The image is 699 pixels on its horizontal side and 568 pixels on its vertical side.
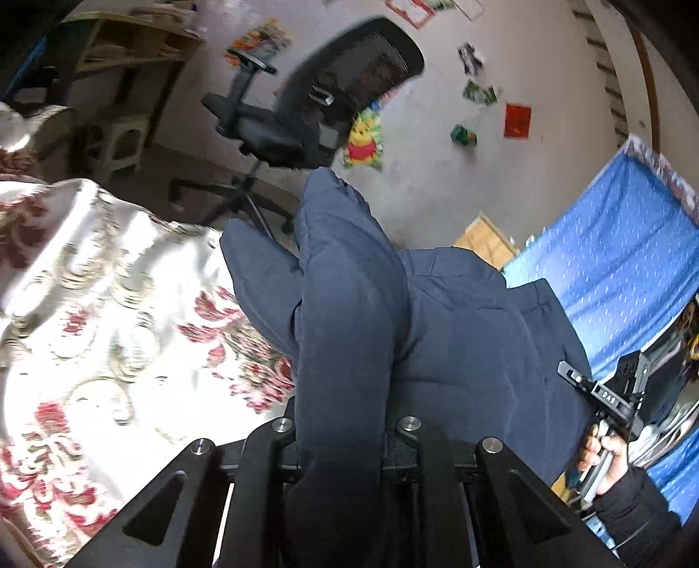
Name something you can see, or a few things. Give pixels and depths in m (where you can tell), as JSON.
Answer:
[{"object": "blue dotted cloth", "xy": [612, 262]}, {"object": "black mesh office chair", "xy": [323, 96]}, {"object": "cartoon bear poster", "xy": [365, 140], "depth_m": 1.544}, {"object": "floral bedspread", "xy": [109, 328]}, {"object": "navy garment", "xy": [459, 350]}]

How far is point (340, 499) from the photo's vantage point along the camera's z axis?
0.230ft

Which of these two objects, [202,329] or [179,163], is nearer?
[202,329]

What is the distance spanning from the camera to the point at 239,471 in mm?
62

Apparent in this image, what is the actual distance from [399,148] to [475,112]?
71.8 cm

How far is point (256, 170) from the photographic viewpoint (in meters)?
0.95

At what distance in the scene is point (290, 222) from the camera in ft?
4.33

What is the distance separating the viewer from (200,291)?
0.27 metres

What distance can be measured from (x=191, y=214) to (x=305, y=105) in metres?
0.70

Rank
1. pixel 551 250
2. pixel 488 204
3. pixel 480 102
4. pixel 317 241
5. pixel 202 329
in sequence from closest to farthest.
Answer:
pixel 317 241
pixel 202 329
pixel 551 250
pixel 480 102
pixel 488 204

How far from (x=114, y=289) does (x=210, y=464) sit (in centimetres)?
23.3

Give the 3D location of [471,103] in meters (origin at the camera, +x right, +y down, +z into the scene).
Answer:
(0.926, -1.469, 1.397)

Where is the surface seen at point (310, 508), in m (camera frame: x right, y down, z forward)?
(-0.011, 0.063, 0.065)

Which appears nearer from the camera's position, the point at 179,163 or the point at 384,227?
the point at 179,163

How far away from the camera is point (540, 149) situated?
1.75 m

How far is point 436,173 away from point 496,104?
826mm

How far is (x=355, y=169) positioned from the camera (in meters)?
1.70

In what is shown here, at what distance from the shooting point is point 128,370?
17.0cm
